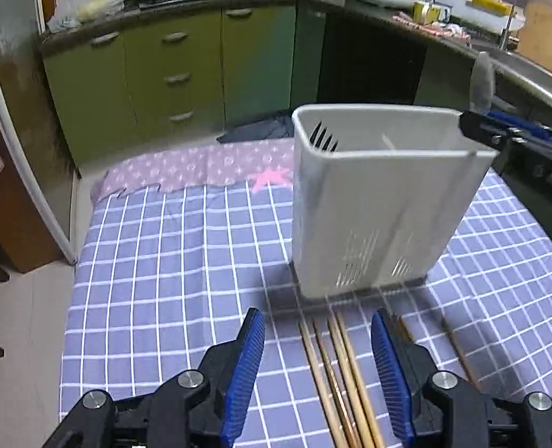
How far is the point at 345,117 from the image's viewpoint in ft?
0.729

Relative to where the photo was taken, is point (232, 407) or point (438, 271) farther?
point (438, 271)

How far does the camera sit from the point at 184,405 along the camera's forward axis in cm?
6.8

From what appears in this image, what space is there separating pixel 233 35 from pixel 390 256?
5.081 ft

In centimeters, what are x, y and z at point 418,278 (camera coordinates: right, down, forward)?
(14.2, 5.5, 30.4)

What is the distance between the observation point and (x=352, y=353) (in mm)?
253

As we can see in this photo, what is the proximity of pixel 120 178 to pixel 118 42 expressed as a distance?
3.968ft

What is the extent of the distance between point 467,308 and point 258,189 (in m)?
0.273

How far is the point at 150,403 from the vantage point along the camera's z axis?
69 millimetres

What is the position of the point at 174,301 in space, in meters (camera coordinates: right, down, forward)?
(-0.096, 0.071, 0.291)

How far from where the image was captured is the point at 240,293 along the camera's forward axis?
0.298 m

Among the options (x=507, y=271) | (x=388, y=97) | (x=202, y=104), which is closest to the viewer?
(x=507, y=271)

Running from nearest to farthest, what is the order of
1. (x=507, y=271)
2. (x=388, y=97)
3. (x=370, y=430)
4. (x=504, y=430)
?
1. (x=504, y=430)
2. (x=370, y=430)
3. (x=507, y=271)
4. (x=388, y=97)

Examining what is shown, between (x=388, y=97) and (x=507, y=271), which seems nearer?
(x=507, y=271)

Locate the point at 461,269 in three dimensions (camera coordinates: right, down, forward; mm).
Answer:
(200, 49, 313)

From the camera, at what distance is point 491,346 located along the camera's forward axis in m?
0.245

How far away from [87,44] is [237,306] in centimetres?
148.0

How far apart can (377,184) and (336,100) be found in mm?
1389

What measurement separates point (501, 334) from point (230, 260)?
284 mm

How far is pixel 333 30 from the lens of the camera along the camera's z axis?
125.5 centimetres

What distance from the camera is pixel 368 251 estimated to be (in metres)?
0.250

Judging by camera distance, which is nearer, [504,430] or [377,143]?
[504,430]

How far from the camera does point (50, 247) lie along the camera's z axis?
1.149m
